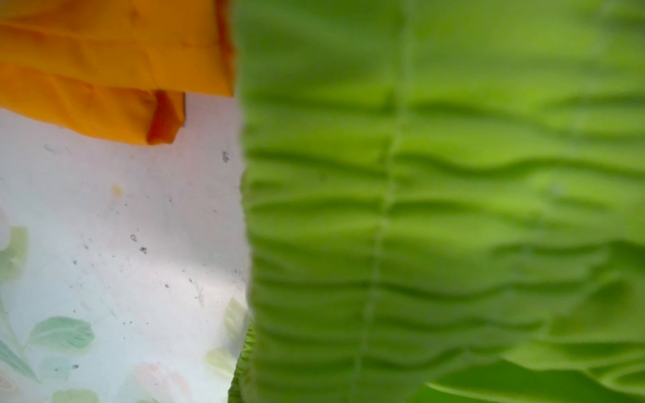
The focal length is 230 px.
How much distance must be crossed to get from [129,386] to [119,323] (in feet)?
0.19

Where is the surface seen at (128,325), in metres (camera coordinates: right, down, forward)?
(-0.104, 0.057, 0.125)

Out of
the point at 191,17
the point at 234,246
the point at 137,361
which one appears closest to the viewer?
the point at 191,17

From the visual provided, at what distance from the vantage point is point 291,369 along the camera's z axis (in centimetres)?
7.2

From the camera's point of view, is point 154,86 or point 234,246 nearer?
point 154,86

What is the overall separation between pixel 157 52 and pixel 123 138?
2.7 cm

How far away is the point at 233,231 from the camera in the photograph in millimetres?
94

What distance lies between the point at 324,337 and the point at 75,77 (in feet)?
0.33

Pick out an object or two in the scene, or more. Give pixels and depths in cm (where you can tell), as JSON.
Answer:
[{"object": "orange shorts", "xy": [104, 70], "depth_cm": 6.2}, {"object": "gathered band", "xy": [418, 209]}]

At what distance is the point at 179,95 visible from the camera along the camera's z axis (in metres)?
0.07

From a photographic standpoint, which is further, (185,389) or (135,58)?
(185,389)

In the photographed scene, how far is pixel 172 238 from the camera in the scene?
0.10 meters

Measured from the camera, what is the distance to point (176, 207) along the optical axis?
92mm

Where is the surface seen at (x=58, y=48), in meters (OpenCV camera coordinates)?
(-0.069, -0.042, 0.061)

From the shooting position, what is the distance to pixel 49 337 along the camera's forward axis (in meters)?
0.14

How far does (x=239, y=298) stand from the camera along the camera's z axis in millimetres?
108

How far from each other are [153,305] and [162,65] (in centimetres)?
10.7

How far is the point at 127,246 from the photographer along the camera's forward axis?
10.3 cm
